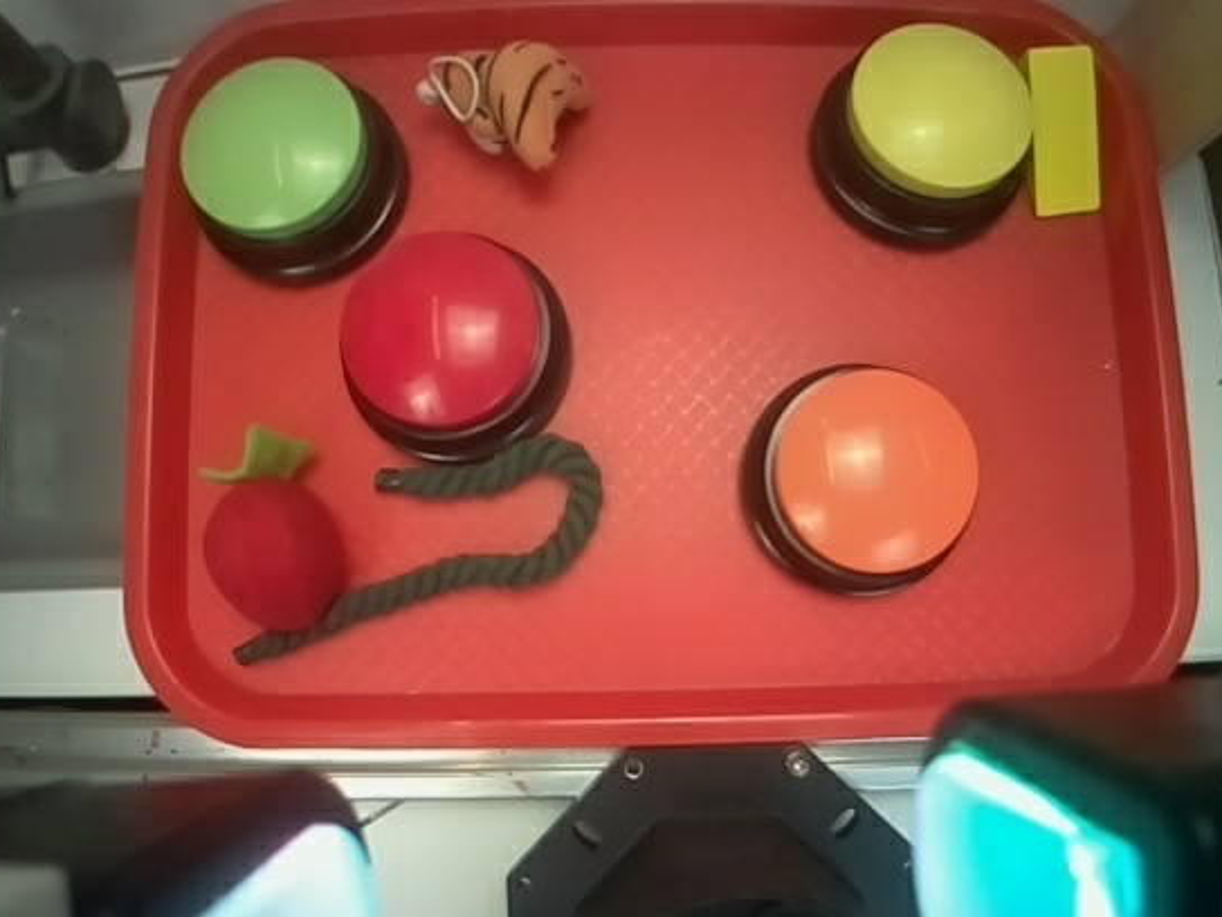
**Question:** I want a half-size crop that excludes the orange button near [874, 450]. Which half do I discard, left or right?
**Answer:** Right.

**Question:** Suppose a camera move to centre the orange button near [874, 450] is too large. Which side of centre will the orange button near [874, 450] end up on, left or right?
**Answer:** Left.

